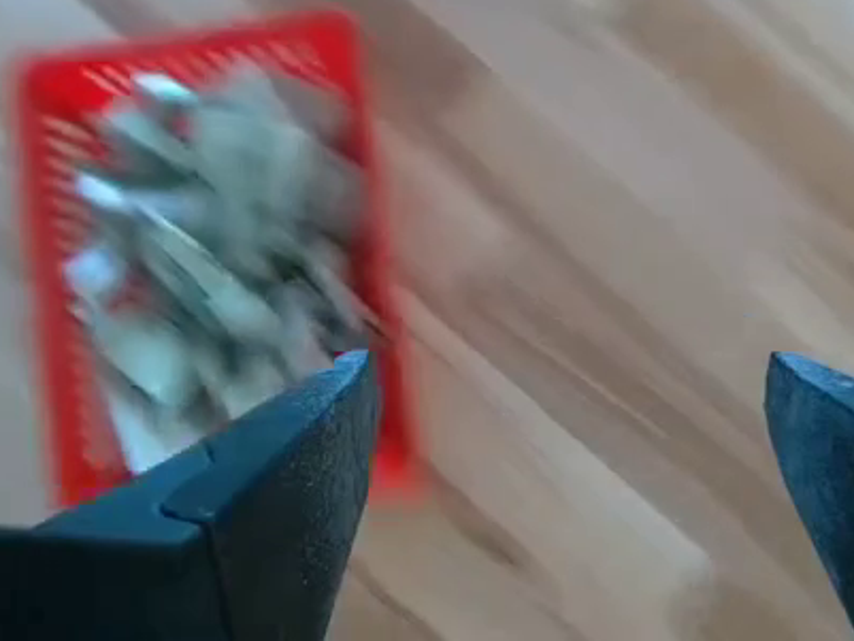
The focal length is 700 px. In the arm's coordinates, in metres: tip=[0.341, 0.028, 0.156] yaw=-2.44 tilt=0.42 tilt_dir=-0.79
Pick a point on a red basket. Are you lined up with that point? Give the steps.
Red basket: at (303, 45)
Going straight down, the gripper lands at: (556, 334)
Error right in the image ≈ -0.088 m
Error up in the image ≈ 0.100 m
Image right, in the arm's axes = (cos(yaw), sin(yaw)) = (cos(-2.44), sin(-2.44)) = (-0.764, -0.645)
Image up, in the arm's axes = (-sin(yaw), cos(yaw)) = (0.645, -0.764)
Move = error right × image right + error up × image up = -0.088 × (-0.764, -0.645) + 0.100 × (0.645, -0.764) = (0.132, -0.020) m
Goal = tip + move = (0.341, 0.028) + (0.132, -0.020) = (0.473, 0.008) m
Length of the move = √(0.132² + (-0.020)²) = 0.134 m
Lined up (within 0.02 m)? 0.134 ≥ 0.02, so no
